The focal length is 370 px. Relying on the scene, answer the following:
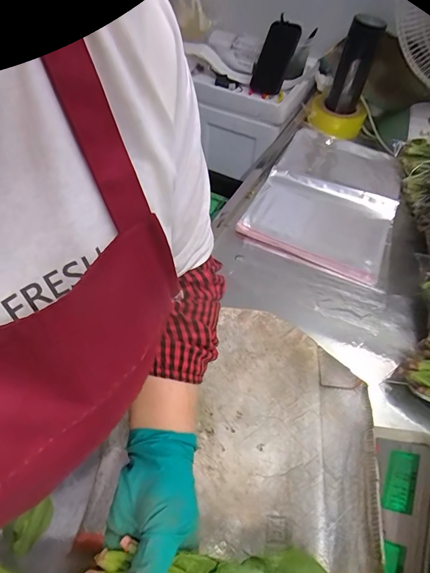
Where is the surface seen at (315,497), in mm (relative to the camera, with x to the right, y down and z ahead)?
(105, 220, 382)

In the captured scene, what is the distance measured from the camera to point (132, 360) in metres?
0.259

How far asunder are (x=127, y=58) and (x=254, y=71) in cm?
82.8

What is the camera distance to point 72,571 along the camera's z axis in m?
0.342

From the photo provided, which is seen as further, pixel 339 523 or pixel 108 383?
pixel 339 523

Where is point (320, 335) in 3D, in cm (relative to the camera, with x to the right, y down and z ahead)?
(15.8, 7.4, 54.8)

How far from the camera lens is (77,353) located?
221mm

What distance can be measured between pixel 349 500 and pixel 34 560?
0.314 m

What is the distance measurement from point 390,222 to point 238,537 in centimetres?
55.5

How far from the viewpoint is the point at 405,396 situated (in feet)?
1.567

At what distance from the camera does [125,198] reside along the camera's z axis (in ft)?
0.742

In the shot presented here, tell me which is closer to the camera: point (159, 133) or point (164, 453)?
point (159, 133)

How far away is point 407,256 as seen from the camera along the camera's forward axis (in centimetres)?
64.1

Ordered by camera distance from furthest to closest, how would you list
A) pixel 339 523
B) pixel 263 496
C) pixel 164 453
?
1. pixel 263 496
2. pixel 339 523
3. pixel 164 453

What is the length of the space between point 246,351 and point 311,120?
0.614 metres

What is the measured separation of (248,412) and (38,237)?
336 mm

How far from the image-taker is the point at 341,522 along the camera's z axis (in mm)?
358

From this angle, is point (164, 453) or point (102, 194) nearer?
point (102, 194)

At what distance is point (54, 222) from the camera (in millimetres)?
205

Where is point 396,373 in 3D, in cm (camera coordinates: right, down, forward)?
(24.0, 11.5, 48.2)

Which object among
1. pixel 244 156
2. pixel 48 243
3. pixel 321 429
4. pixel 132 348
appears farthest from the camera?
pixel 244 156

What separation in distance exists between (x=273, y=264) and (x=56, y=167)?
0.439m

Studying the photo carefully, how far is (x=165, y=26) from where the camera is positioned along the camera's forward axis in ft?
0.717
